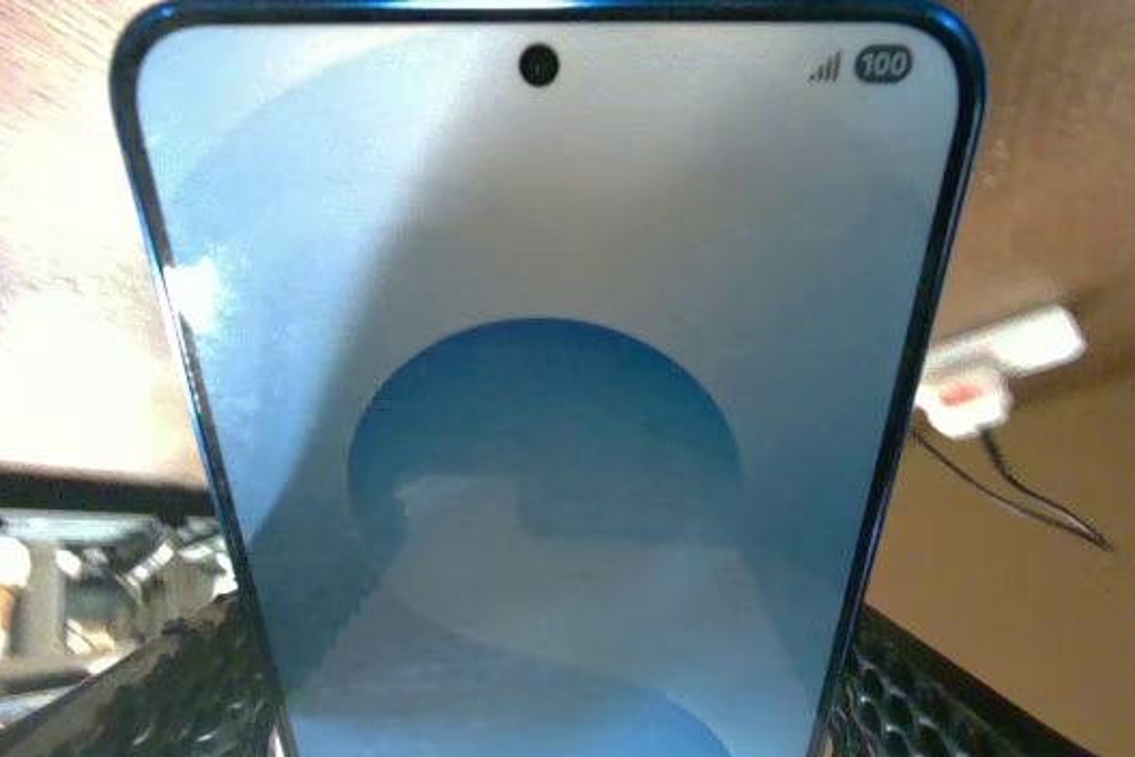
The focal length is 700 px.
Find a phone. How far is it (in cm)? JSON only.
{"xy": [551, 233], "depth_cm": 6.4}
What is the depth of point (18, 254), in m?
0.212
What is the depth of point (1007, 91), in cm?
23.7
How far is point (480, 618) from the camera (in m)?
0.084
